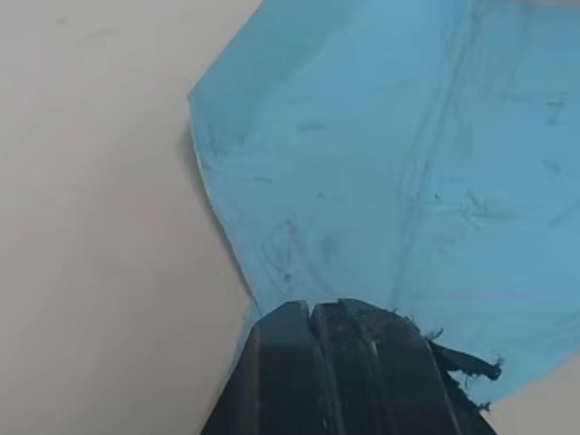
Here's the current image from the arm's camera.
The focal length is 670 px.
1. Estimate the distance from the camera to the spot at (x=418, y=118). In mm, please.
121 mm
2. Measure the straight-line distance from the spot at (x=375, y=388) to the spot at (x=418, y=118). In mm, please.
66 mm
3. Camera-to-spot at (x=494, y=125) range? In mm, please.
121 mm
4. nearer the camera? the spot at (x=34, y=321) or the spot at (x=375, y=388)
the spot at (x=375, y=388)
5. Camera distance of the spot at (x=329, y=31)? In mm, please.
129 mm
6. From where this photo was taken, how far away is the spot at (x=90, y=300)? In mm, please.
97 mm
